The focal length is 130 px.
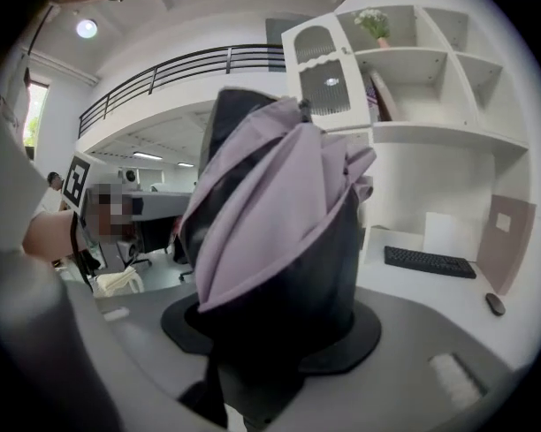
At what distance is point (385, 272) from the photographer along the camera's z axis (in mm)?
383

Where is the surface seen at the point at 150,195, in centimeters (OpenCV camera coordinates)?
(-12.8, -2.1, 11.4)

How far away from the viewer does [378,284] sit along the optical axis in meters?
0.34

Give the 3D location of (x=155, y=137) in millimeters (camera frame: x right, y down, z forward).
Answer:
(-2982, -2015, 2485)

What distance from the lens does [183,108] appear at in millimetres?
1485

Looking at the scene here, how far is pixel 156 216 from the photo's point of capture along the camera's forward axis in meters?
0.12

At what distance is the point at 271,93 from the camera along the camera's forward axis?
147.8 centimetres

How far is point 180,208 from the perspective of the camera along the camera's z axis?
140 mm

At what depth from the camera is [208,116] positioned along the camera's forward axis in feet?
7.32

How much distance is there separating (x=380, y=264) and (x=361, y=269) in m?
0.10

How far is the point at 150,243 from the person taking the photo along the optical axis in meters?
0.15

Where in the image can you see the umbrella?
(268, 227)
